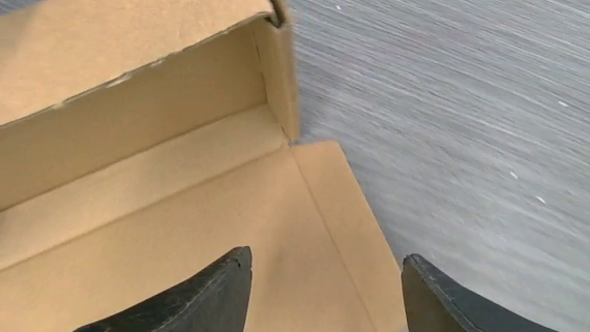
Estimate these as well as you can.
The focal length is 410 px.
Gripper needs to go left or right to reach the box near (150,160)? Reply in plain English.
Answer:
To line up with the box near (150,160), the gripper must shift left.
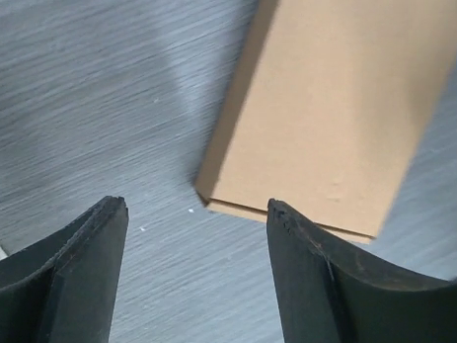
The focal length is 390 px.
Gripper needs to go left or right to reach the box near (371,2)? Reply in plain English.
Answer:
To line up with the box near (371,2), the gripper must shift right.
